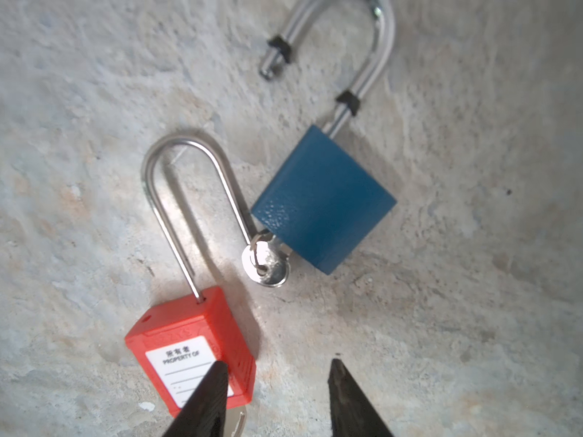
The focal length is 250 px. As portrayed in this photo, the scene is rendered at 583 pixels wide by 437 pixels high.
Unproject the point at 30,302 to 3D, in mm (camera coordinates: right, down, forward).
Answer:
(-127, 38, 107)

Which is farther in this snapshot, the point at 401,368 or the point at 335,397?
the point at 401,368

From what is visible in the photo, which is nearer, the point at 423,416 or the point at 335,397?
the point at 335,397

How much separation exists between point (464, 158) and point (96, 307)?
16.6 cm

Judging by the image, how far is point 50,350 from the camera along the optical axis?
4.53 inches

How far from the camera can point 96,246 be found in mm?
100

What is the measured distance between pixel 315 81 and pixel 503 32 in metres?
0.057

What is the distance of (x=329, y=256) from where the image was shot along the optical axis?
0.089 m

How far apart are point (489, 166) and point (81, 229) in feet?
0.527

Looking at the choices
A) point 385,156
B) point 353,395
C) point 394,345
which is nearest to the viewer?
point 353,395

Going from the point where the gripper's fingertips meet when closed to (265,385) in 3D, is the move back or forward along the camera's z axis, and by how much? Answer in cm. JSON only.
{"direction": "forward", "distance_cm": 3.2}

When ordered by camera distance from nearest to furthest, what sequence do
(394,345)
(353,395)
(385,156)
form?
(353,395)
(385,156)
(394,345)

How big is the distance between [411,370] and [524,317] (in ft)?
0.170

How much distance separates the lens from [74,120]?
86mm

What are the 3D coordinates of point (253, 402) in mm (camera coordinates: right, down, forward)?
(-21, 93, 126)

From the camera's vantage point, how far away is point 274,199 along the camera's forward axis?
8.4 centimetres

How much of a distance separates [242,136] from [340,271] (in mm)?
64

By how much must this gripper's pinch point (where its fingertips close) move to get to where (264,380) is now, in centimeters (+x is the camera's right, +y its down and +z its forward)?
(-0.5, 2.2, 3.1)

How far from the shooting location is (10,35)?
0.259 feet

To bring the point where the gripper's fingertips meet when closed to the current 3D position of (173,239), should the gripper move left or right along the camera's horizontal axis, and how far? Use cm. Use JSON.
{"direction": "left", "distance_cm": 4.0}

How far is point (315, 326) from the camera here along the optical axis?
0.370 feet

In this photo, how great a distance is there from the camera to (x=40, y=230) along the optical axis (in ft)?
0.319

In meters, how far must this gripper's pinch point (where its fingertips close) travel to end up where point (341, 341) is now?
0.041

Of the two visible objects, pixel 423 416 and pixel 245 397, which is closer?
pixel 245 397

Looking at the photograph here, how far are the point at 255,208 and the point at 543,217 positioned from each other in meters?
0.107

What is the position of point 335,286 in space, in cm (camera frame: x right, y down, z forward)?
(1.8, 2.8, 10.7)

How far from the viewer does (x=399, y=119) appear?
0.090 meters
